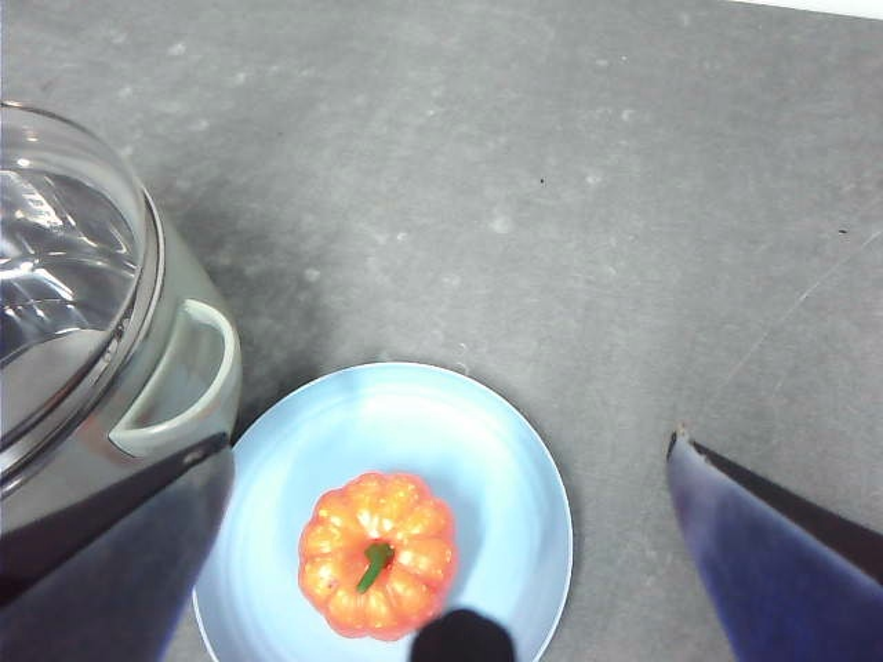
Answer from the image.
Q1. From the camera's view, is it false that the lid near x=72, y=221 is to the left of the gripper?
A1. no

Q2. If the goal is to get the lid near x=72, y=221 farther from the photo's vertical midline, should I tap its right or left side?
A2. right

